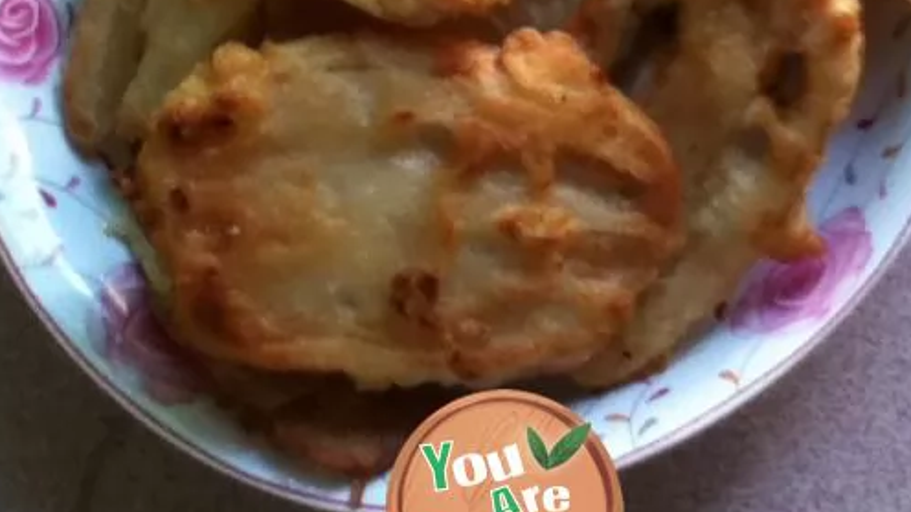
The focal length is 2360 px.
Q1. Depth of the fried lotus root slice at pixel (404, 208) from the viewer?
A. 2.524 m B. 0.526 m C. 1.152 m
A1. B

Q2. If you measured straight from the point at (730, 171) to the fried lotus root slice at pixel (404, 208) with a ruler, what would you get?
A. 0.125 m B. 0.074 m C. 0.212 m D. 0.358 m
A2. B

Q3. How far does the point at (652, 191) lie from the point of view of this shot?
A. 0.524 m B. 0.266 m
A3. A

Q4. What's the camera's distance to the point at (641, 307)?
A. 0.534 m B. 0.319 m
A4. A

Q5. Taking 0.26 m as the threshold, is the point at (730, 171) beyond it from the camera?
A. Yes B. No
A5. A

